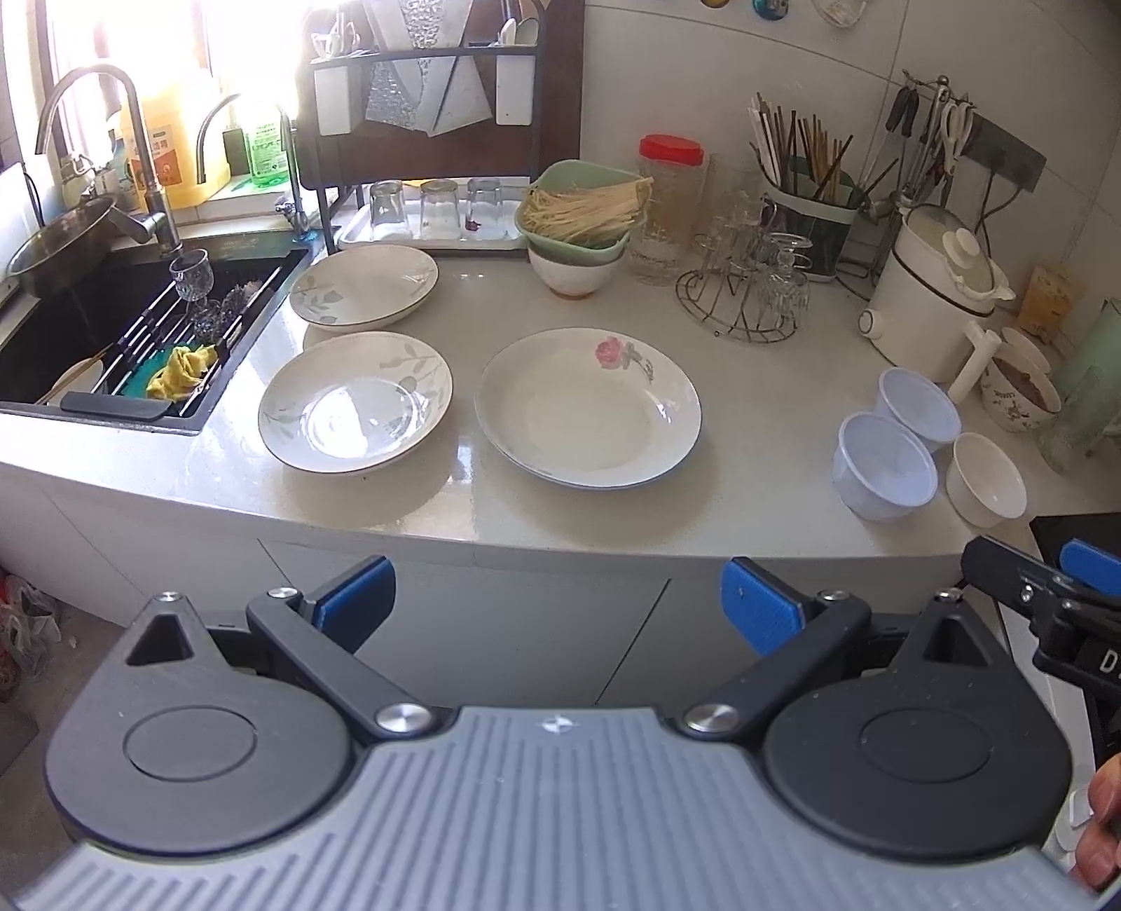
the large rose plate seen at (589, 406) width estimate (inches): 7.8
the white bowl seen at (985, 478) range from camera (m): 0.459
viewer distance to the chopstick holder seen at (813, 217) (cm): 64.6
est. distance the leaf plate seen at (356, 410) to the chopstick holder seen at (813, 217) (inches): 25.8
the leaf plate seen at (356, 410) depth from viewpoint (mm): 473
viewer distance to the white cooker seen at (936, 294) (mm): 502
